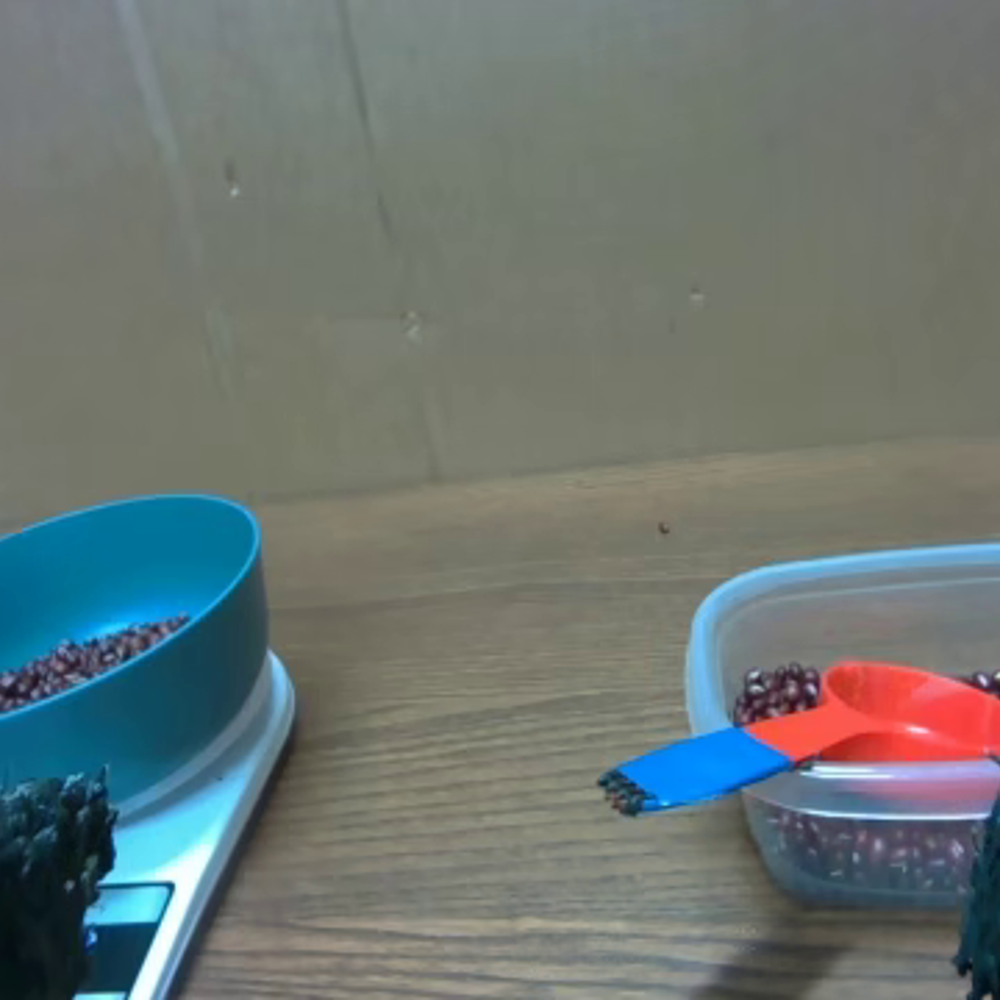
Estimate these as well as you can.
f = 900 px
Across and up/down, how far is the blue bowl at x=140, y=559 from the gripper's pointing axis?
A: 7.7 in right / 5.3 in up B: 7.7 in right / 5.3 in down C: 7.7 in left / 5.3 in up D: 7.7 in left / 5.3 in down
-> D: 7.7 in left / 5.3 in down
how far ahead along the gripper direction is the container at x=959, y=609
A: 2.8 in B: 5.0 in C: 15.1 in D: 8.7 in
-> D: 8.7 in
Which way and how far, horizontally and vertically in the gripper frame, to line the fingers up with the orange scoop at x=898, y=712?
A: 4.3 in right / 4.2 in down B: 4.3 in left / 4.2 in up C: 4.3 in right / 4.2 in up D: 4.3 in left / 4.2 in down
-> A: 4.3 in right / 4.2 in down
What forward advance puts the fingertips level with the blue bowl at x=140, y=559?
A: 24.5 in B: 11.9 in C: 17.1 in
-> B: 11.9 in
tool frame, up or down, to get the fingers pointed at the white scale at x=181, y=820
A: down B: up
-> A: down
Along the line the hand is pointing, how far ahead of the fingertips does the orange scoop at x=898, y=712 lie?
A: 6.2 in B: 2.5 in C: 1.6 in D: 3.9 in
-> A: 6.2 in
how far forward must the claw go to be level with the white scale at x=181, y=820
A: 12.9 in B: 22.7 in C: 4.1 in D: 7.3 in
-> D: 7.3 in
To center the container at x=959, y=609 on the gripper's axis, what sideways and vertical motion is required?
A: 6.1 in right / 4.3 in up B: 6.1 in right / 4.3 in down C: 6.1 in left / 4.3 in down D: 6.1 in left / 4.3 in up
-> B: 6.1 in right / 4.3 in down
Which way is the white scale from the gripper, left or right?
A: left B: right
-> A: left
